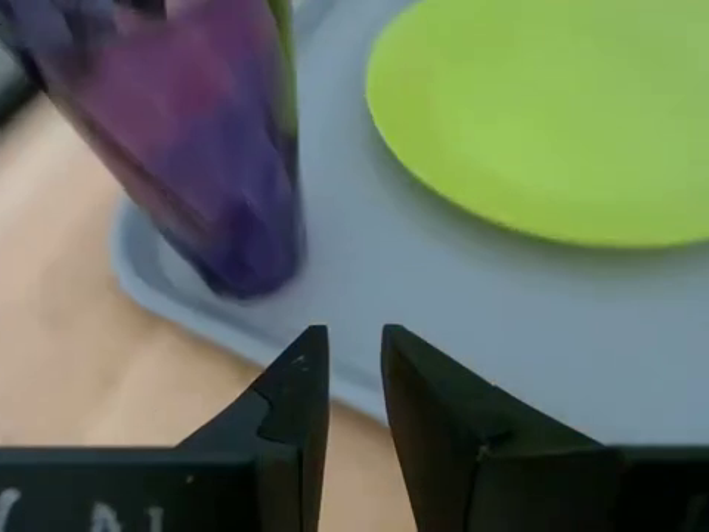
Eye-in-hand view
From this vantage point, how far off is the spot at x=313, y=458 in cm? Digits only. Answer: 7.1
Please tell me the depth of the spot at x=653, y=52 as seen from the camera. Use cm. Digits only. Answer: 31.3
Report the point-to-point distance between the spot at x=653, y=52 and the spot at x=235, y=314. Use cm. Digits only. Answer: 30.1
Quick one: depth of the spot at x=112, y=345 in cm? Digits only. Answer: 23.8
